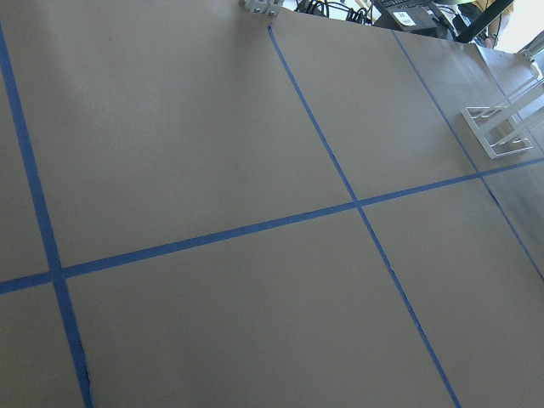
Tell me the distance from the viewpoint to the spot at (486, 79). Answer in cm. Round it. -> 111
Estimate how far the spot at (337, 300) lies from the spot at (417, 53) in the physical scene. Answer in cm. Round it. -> 72
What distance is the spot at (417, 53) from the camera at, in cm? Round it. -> 95
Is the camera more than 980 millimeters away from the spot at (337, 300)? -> no
